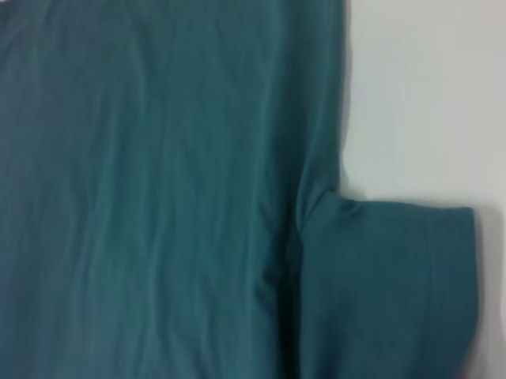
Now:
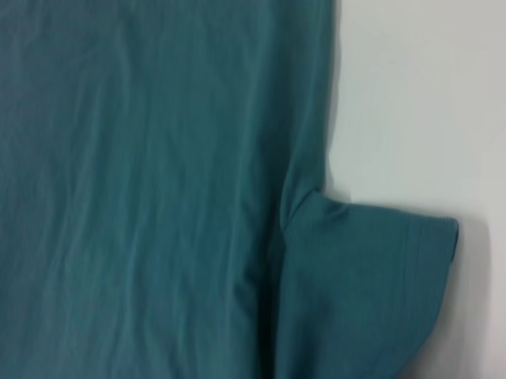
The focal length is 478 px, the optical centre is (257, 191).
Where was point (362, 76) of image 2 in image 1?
[373, 75]
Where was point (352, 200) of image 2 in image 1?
[367, 198]
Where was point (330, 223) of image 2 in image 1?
[346, 223]
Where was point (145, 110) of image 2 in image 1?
[160, 117]
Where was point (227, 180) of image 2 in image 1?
[243, 183]
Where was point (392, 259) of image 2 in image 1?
[409, 256]
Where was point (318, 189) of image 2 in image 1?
[332, 189]
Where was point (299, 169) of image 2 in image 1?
[313, 170]
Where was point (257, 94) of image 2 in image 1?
[269, 97]
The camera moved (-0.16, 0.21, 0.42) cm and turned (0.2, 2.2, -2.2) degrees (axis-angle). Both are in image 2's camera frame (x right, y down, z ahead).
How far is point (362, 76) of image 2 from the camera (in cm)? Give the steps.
Same point in image 1: (373, 75)
Lens distortion: small
With the camera's turn undone = (373, 75) rotated by (-0.2, -2.2, 2.2) degrees = (358, 82)
Parallax in y = 82 - 76 = 6 px, too small to triangulate
Depth by eye ~ 27.7 cm
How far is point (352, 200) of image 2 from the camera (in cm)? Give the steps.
Same point in image 1: (367, 198)
Lens distortion: small
With the camera's turn undone = (367, 198) rotated by (-0.2, -2.2, 2.2) degrees = (347, 203)
Parallax in x = 347 - 352 = -5 px, too small to triangulate
Depth by eye ~ 25.5 cm
